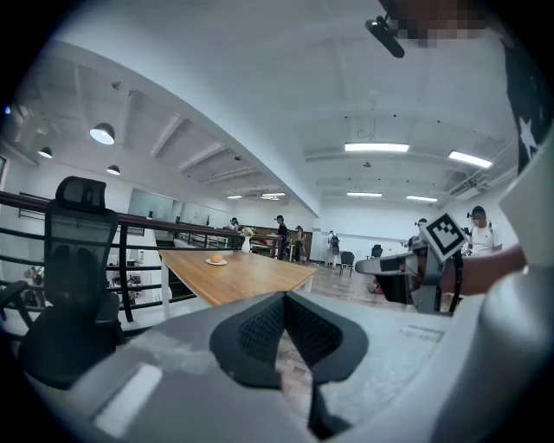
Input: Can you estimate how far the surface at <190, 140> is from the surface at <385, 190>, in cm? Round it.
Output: Between the surface at <385, 190> and the surface at <190, 140>, the distance is 767 centimetres.
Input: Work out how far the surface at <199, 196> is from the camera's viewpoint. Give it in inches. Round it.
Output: Looking through the camera, the surface at <199, 196> is about 241 inches away.
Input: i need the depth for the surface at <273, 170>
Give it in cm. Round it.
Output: The range from the camera to the surface at <273, 170> is 229 centimetres.
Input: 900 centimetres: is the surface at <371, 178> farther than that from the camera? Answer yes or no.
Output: no
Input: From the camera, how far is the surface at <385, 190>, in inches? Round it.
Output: The surface at <385, 190> appears at a camera distance of 180 inches.
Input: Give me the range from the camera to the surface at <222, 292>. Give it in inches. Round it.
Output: The estimated depth of the surface at <222, 292> from the camera is 19 inches.
